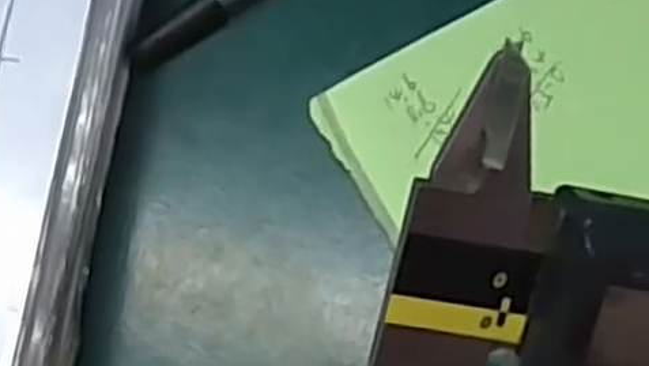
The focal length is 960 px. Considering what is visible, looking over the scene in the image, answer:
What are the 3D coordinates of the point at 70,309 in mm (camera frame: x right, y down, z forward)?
(-56, 27, 212)

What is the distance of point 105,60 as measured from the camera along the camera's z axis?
21.4 centimetres

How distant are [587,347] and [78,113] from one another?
0.126m

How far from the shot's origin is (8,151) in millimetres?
199

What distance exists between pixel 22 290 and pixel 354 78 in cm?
9.2

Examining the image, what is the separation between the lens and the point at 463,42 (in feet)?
0.765

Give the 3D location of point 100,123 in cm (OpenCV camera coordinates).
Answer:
(-5.0, -1.4, 21.4)

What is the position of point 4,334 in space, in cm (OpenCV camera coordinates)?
(-6.2, 2.9, 18.8)

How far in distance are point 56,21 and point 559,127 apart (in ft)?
0.388

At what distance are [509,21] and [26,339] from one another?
13.2 centimetres

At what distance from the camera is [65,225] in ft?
0.669

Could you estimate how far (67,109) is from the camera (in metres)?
0.201

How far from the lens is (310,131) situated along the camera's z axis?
0.757 feet

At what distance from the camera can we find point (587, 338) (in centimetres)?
11.9

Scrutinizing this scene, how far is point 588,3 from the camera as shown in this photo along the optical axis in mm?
233

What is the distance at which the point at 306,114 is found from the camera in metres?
0.232
